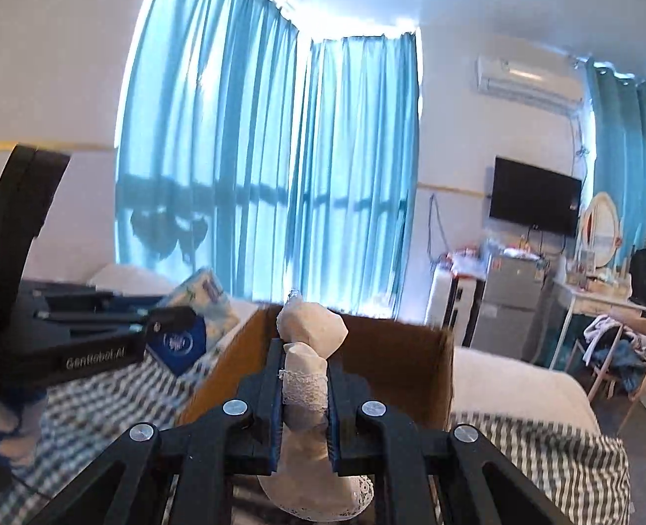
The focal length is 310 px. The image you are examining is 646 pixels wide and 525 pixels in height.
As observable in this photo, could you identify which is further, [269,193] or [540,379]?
[269,193]

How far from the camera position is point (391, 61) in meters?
1.965

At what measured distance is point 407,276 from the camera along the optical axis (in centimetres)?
215.8

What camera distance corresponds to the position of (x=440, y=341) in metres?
0.353

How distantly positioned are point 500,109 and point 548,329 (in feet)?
5.165

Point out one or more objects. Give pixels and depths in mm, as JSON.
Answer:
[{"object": "box", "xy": [402, 358], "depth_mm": 394}, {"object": "tissue pack", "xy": [204, 292], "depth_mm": 212}]

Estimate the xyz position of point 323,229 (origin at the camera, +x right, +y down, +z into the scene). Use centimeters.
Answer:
(0.7, -25.9, 238.5)

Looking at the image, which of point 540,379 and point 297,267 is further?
point 297,267

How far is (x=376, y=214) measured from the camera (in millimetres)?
2235

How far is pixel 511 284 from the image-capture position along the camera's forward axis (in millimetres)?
1561

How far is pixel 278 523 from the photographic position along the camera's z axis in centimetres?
21.7

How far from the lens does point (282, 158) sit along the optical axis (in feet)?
6.835

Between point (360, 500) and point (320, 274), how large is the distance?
2361 mm

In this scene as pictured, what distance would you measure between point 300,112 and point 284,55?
1.608 feet

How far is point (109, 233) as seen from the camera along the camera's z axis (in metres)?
0.861

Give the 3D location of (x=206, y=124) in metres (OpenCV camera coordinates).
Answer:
(-0.541, -0.658, 1.263)

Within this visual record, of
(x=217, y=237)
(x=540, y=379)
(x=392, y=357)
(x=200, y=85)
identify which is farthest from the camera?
(x=217, y=237)

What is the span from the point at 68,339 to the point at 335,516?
0.139m
